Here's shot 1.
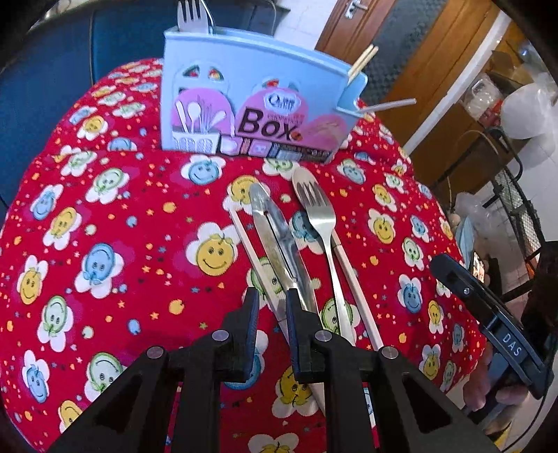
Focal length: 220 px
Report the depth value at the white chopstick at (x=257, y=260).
142 mm
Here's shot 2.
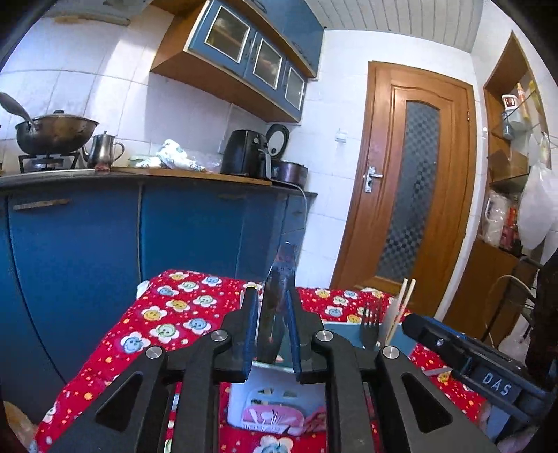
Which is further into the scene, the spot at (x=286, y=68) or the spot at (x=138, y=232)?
the spot at (x=286, y=68)
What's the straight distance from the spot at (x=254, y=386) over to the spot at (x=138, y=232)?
534 mm
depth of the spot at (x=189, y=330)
274 mm
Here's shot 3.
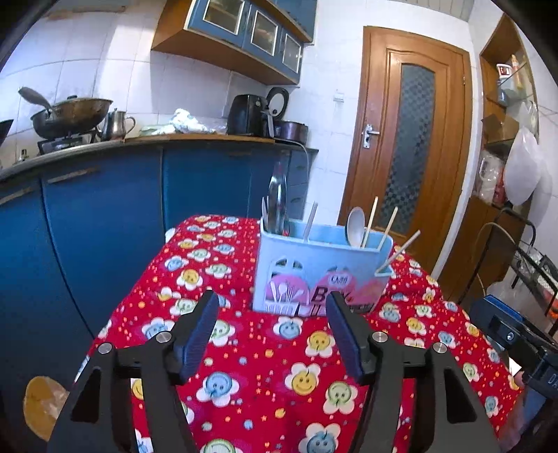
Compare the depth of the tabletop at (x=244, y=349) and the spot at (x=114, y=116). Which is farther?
the spot at (x=114, y=116)
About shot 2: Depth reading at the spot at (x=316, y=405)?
134 mm
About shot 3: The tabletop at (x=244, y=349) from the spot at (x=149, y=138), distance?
668 mm
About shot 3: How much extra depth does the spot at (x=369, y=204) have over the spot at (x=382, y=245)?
1146 mm
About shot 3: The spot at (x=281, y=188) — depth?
248 mm
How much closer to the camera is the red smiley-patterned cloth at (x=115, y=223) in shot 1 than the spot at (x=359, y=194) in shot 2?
1231 mm
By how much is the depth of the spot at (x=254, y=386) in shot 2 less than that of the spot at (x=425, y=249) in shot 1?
76 mm
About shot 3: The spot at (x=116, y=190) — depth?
456 mm
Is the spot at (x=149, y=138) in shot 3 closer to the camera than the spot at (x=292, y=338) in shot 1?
no
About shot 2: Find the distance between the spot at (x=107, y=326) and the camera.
450 mm
